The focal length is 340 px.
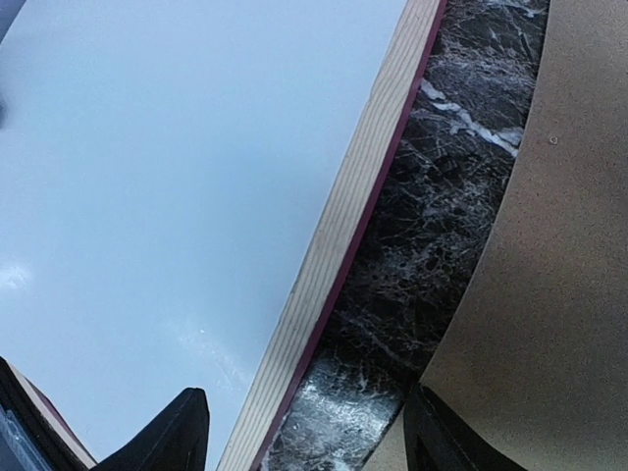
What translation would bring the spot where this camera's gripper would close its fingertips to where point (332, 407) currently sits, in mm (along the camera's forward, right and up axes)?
(42, 11, -24)

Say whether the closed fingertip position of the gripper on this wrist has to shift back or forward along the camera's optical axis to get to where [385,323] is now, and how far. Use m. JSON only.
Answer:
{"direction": "forward", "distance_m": 0.038}

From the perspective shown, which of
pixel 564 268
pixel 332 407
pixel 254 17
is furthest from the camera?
pixel 254 17

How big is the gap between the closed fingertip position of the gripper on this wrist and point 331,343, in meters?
0.05

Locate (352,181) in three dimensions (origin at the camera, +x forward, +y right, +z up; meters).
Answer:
(0.123, 0.018, 0.021)

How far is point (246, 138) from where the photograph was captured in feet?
0.49

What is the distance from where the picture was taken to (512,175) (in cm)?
11.7

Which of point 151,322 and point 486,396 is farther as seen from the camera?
point 151,322

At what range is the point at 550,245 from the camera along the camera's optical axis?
0.11m

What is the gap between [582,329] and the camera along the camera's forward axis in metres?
0.10

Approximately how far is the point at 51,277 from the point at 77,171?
0.08m

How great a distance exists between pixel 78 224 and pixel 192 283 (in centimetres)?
10.8

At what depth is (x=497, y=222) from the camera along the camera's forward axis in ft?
0.39

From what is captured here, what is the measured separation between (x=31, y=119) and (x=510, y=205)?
388 mm

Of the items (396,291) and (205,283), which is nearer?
(396,291)

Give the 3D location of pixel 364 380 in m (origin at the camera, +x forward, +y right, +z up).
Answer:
(0.132, 0.025, -0.061)

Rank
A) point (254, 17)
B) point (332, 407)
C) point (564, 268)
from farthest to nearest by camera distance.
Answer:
point (254, 17), point (332, 407), point (564, 268)

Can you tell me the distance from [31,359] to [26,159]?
0.587ft

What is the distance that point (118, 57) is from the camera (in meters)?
0.20

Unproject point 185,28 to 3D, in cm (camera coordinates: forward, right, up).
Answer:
(17.6, -7.6, 13.1)

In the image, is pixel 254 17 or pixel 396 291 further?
pixel 254 17

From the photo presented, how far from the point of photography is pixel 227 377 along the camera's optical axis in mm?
147

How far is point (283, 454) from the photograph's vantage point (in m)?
0.14

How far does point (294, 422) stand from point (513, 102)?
0.574ft

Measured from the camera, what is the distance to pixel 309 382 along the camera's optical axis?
0.14 meters

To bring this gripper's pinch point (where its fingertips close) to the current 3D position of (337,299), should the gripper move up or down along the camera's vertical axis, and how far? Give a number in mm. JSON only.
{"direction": "up", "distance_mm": 25}

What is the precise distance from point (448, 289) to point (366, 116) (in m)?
0.08
